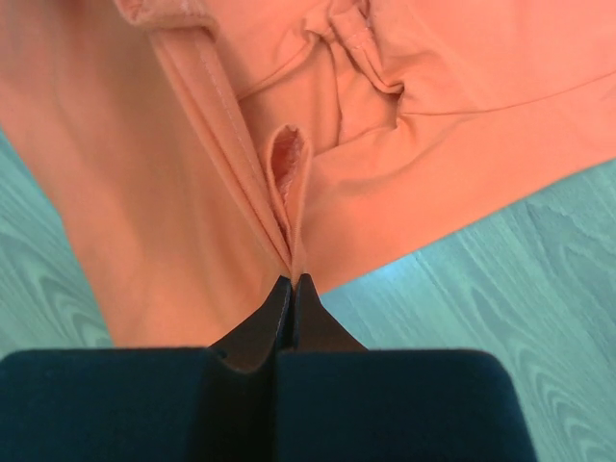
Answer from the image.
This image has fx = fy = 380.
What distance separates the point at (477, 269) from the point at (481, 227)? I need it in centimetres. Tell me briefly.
About 2.8 cm.
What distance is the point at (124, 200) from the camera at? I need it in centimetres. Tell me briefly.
19.6 cm.
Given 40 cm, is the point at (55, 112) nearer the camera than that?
yes
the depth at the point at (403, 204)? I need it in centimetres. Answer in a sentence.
It's about 23.2 cm away.
